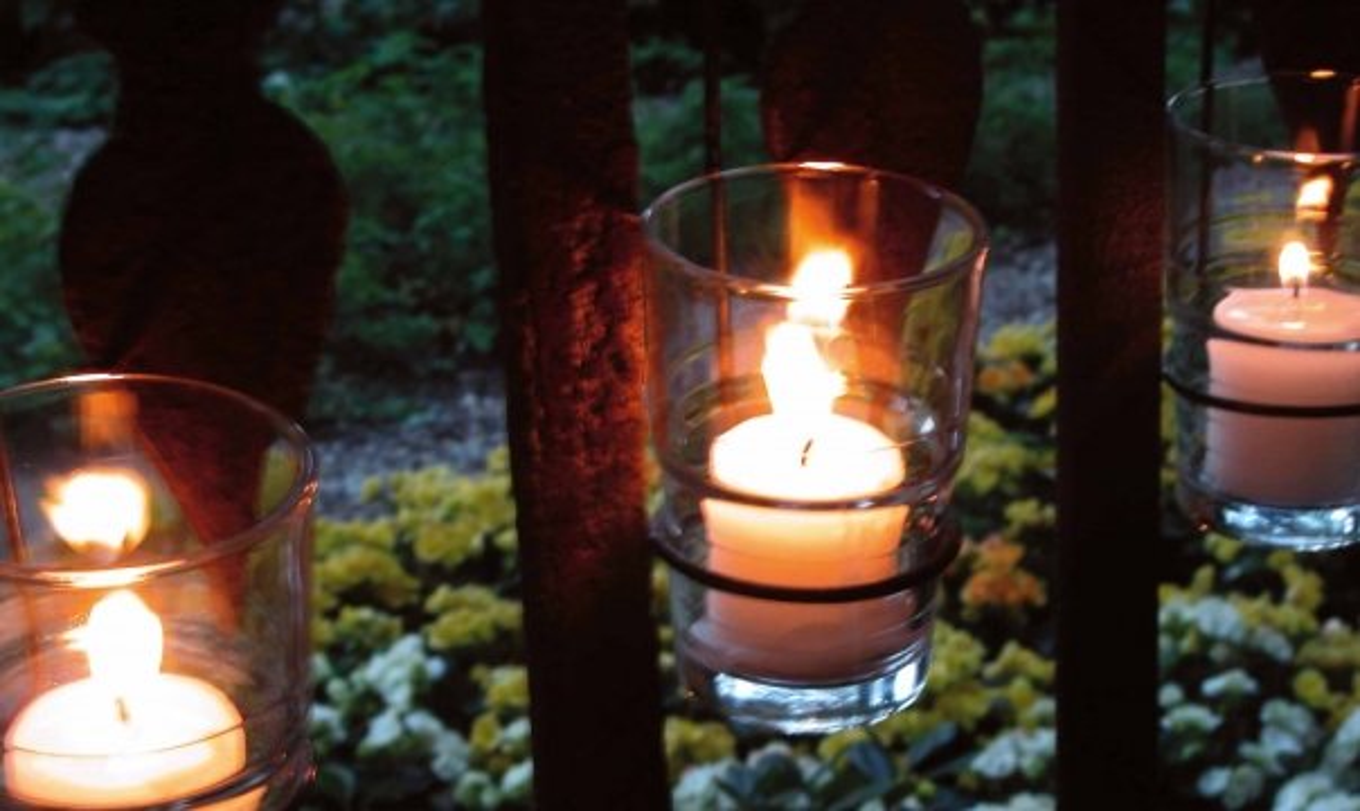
### open gripper how much for the clear glass candle holder @ <807, 431>? A rough figure will do. Tell me briefly.
I'd put it at 63 millimeters.

### What is the depth value of the glass rim @ <836, 170>? A rough figure will do. Tell me briefly.
674 millimeters, roughly.

### Length of the glass rim @ <836, 170>? A rough figure will do. Tell me briefly.
Estimated 67 millimeters.

